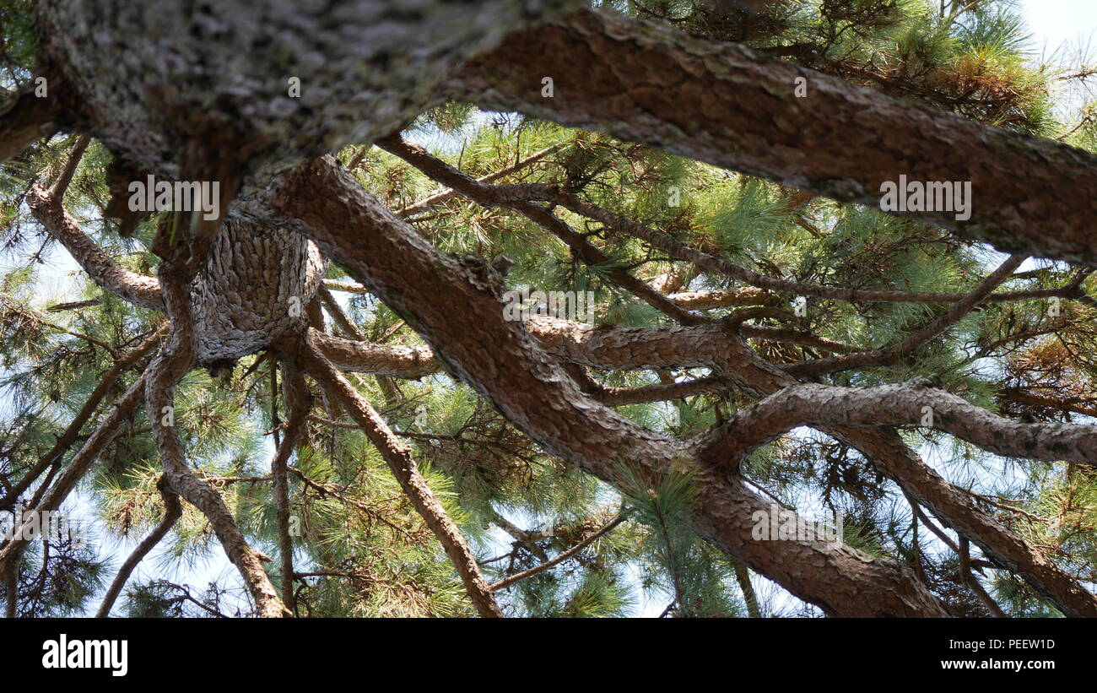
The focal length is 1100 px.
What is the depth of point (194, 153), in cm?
158.1
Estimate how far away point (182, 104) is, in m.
1.578
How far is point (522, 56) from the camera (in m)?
1.826
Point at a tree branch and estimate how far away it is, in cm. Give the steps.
Location: (404, 476)
Endpoints: (310, 344), (500, 614)
Span in the image = √((500 - 310)² + (614 - 344)²) = 330 px
True span ≈ 85.0 cm
Distance from the camera = focal length · true span / span in the image = 1100 · 85.0 / 330 = 283.3 cm
